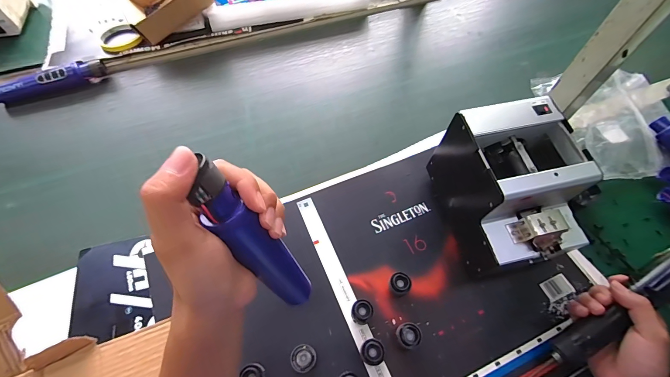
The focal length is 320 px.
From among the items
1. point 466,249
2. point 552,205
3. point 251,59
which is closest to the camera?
point 552,205

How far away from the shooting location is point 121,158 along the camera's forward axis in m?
0.546

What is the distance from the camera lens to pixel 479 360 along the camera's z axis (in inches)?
15.42

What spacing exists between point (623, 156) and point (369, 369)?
523mm

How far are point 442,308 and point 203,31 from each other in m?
0.703

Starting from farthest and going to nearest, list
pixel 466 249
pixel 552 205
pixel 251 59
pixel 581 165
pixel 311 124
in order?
1. pixel 251 59
2. pixel 311 124
3. pixel 466 249
4. pixel 552 205
5. pixel 581 165

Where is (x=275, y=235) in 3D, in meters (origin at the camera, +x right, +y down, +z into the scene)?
(-0.045, 0.036, 0.241)

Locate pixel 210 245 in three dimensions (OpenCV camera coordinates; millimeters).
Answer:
(-78, 36, 199)

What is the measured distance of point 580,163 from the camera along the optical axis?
0.353 m

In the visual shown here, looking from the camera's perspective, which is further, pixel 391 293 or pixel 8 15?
pixel 8 15

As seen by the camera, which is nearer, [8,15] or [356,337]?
[356,337]

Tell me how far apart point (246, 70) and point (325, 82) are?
158 millimetres

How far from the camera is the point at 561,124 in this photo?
38.4 cm

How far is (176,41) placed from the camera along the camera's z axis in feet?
2.161

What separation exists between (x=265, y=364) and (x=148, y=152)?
0.408 meters

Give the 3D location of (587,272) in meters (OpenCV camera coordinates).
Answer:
(0.355, 0.119, 0.445)

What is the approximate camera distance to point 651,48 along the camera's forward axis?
0.864 meters

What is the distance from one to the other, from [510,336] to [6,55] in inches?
40.45

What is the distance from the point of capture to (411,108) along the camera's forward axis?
0.611 metres

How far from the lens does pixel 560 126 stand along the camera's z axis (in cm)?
38.4

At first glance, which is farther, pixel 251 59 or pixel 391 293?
pixel 251 59

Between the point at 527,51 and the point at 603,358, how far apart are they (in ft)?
1.962

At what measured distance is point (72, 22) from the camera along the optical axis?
682 mm
